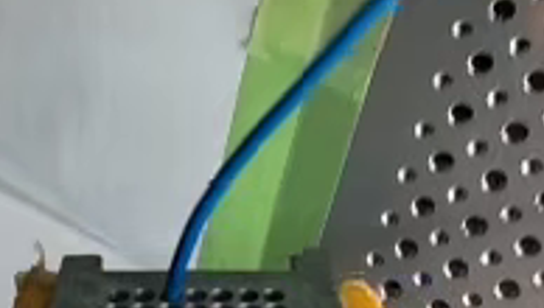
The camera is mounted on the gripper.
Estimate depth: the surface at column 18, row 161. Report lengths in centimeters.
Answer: 40.4
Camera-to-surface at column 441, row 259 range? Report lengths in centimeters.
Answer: 34.1
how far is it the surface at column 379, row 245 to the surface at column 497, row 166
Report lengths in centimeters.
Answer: 5.7
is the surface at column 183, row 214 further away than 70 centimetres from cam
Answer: No
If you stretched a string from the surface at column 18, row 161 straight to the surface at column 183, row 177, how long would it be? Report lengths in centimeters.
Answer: 9.2
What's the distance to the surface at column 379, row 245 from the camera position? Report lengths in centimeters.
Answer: 34.8
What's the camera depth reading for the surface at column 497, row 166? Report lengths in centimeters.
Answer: 32.2
